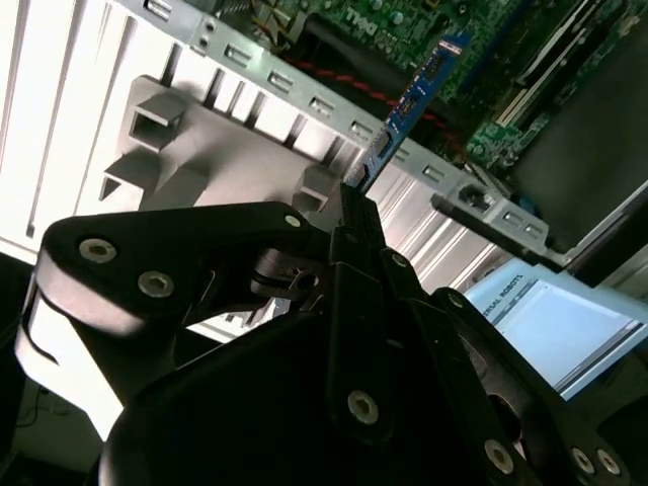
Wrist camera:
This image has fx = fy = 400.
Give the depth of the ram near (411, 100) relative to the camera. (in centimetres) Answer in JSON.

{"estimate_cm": 15.6}

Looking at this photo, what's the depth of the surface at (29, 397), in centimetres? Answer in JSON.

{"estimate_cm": 170.9}

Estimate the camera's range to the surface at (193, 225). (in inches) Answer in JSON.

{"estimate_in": 3.7}

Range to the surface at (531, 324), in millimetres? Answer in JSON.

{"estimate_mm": 443}

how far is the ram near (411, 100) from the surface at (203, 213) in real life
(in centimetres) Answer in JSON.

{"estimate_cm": 9.8}

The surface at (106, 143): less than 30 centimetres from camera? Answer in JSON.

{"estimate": false}

